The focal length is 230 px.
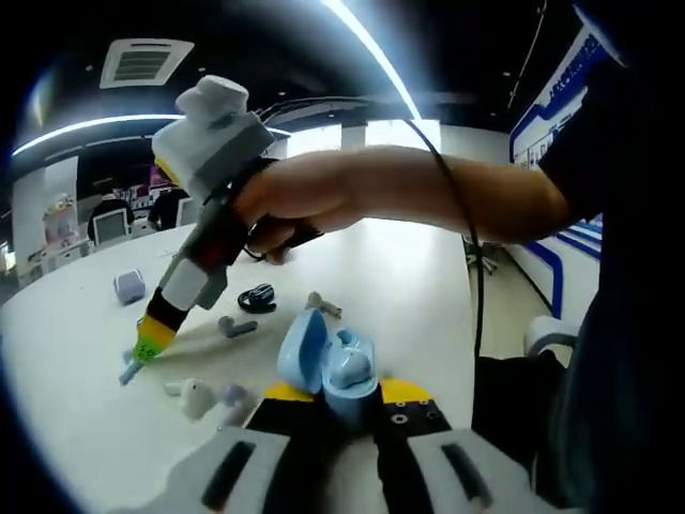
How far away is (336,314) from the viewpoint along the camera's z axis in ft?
0.646

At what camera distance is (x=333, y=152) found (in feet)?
0.429

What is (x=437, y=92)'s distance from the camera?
273.6cm

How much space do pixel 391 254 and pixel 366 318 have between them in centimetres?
21.7

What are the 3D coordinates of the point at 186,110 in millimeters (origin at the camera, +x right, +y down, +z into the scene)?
(-96, -95, 83)

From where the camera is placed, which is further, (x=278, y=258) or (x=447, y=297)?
(x=447, y=297)

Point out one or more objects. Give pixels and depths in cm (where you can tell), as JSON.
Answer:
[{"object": "lavender case", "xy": [128, 285]}, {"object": "black round case", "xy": [257, 297], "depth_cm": 20.7}, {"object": "grey earbud", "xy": [237, 327], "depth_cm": 16.3}, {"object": "light-blue earbud case", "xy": [330, 364], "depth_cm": 9.1}]

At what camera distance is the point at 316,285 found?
260 mm

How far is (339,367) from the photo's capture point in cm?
8.7

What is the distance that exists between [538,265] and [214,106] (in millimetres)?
2902

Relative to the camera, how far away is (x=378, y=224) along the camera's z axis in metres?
0.729

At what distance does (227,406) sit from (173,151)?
147mm

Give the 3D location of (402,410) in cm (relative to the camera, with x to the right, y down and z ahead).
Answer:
(2.1, 5.4, 7.3)

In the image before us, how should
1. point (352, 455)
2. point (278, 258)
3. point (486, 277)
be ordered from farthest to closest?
point (486, 277) > point (278, 258) > point (352, 455)

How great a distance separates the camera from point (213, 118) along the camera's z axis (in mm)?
91

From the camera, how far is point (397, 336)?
169 millimetres

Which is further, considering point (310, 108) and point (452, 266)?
point (310, 108)

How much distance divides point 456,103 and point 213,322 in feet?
15.130
